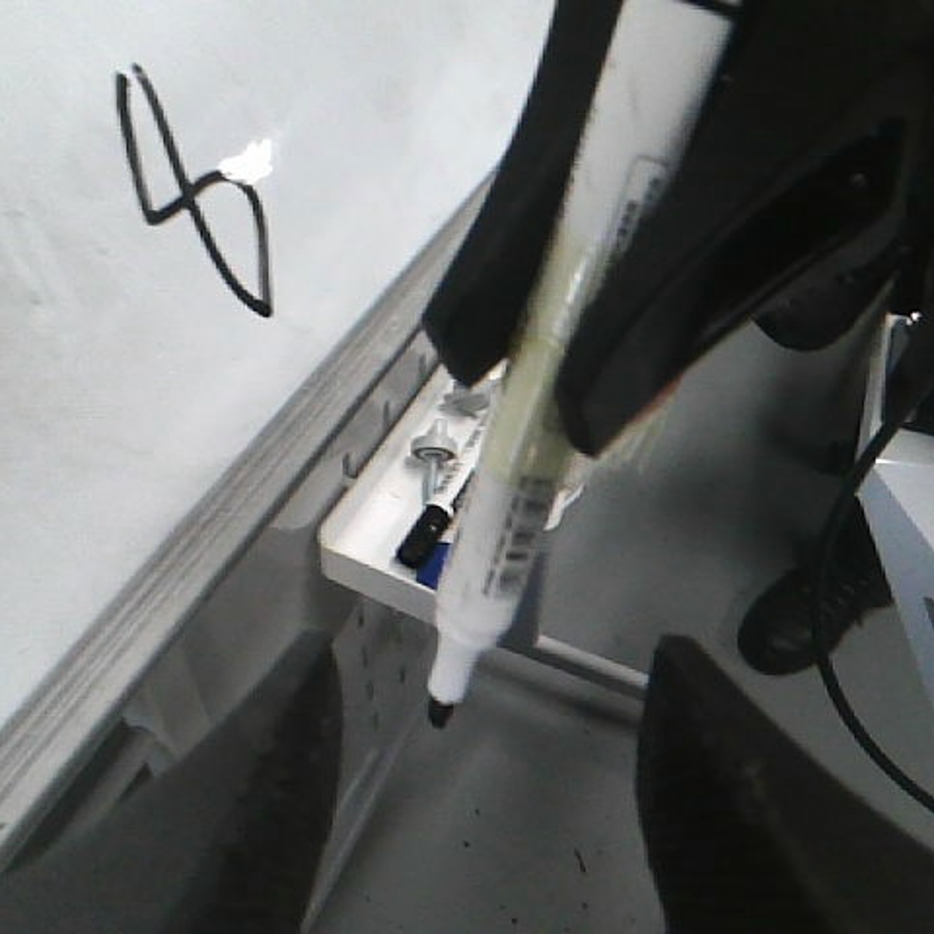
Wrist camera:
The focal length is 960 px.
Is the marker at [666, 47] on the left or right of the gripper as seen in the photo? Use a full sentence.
Compared with the jaws, the marker at [666, 47] is off to the right.
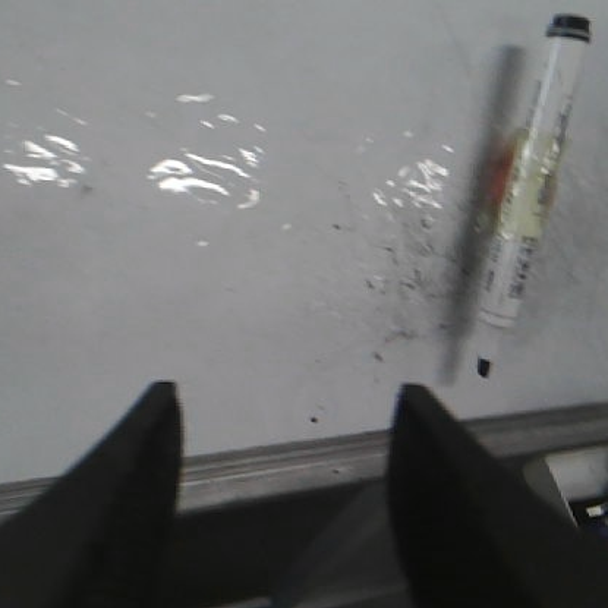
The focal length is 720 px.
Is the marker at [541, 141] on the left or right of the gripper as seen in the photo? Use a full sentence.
Compared with the jaws, the marker at [541, 141] is off to the right.
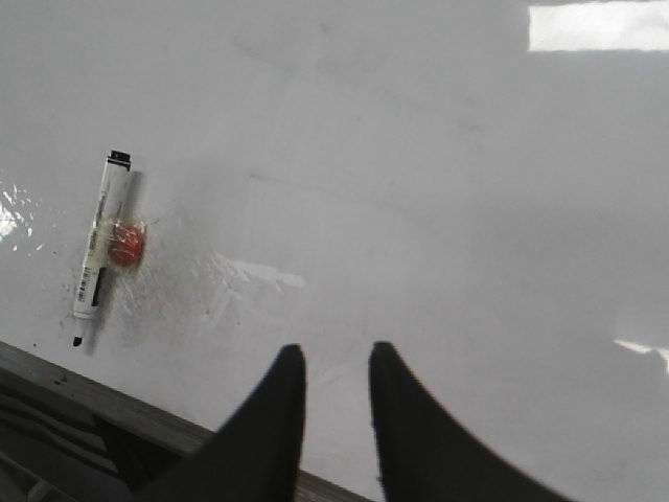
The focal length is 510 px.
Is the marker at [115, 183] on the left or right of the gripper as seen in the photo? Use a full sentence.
Compared with the jaws, the marker at [115, 183] is off to the left.
